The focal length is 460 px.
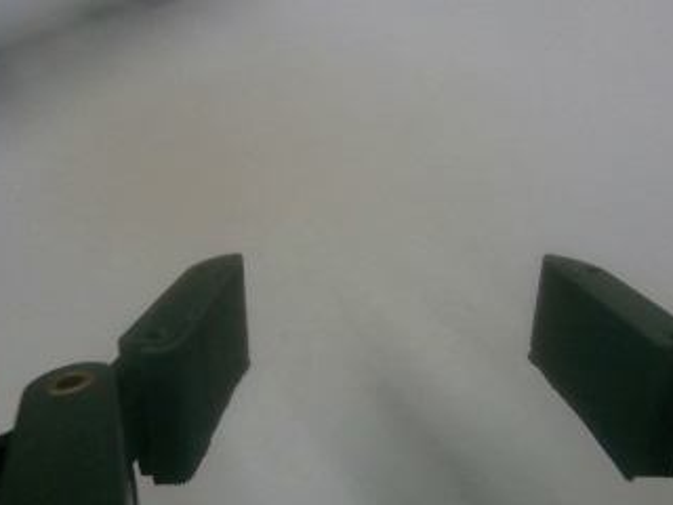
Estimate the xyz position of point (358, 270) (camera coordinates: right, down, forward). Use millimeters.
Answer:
(10, 8, 207)

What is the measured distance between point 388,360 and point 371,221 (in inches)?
2.83

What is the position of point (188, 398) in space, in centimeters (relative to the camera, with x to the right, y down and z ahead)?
(-2.2, 2.2, 6.8)

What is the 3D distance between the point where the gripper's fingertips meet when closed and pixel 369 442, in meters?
0.08

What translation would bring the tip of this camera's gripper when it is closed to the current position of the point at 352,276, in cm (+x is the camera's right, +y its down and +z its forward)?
(-0.5, 0.4, 9.4)

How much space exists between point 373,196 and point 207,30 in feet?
0.72

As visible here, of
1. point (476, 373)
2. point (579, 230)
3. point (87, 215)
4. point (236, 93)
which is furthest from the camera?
point (236, 93)

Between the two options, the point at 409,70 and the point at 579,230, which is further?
the point at 409,70

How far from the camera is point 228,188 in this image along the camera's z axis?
9.65 inches

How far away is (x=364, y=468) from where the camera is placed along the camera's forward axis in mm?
157

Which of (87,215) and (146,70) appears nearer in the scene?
(87,215)

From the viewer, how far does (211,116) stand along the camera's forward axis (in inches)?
11.13

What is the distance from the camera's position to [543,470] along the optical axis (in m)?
0.15

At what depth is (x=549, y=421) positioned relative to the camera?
0.16 m

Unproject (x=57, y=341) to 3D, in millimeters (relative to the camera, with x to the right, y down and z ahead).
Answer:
(-121, 39, 202)

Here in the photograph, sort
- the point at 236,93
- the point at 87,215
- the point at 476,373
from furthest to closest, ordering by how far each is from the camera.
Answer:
the point at 236,93 > the point at 87,215 > the point at 476,373

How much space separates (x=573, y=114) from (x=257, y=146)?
0.589ft

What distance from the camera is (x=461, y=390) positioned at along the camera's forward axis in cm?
16.9

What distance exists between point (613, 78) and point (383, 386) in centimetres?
23.7

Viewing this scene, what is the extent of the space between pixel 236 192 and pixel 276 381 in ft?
0.35

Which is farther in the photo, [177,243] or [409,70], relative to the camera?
[409,70]

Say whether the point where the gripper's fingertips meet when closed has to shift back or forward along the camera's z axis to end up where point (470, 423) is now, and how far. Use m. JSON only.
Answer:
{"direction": "forward", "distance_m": 0.050}

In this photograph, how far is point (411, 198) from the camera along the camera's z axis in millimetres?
228

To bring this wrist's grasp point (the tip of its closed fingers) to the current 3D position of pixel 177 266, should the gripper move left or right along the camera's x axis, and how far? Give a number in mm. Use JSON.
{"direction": "left", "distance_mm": 88}

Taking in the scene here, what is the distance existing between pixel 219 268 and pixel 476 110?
0.714 ft

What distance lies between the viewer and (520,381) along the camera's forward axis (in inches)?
6.63

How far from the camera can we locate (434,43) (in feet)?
1.00
